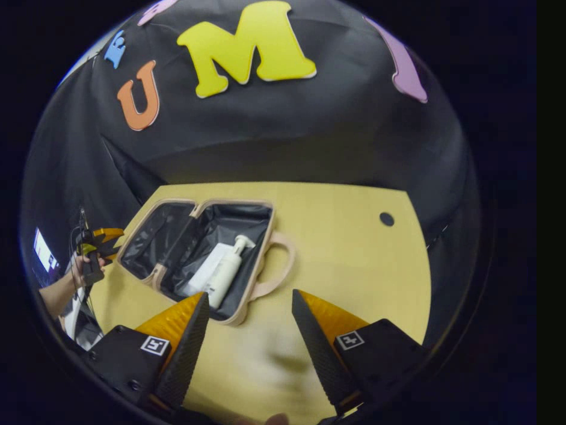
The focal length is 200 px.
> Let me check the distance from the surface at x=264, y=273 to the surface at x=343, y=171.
Around 46.4 centimetres, point to point.
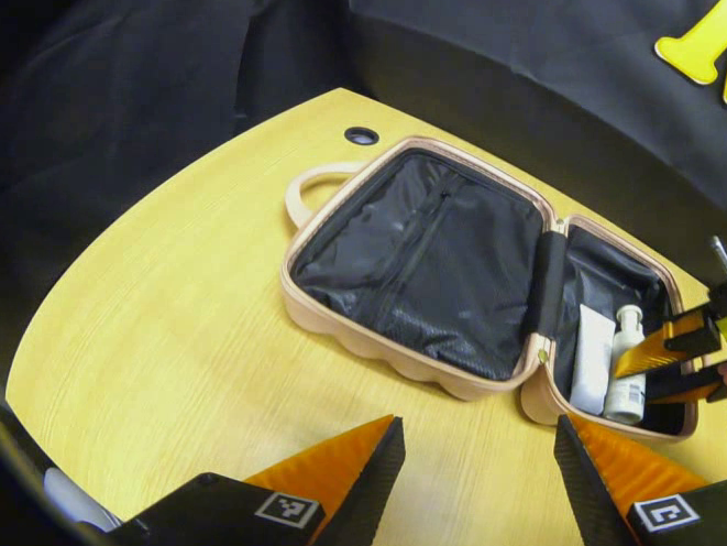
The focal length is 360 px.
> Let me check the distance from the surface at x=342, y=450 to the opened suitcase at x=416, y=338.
Around 16.2 centimetres, point to point.
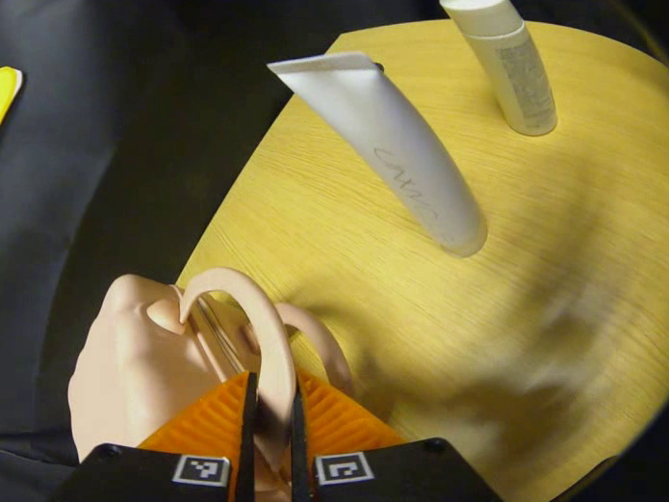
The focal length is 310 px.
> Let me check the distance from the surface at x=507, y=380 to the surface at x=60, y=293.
Around 49.3 centimetres, point to point.
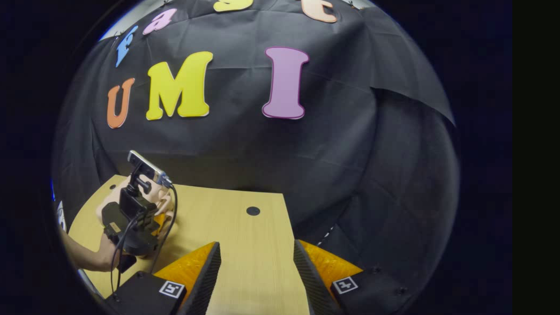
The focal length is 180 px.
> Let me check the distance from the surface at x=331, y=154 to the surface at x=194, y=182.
Around 66.7 centimetres, point to point.
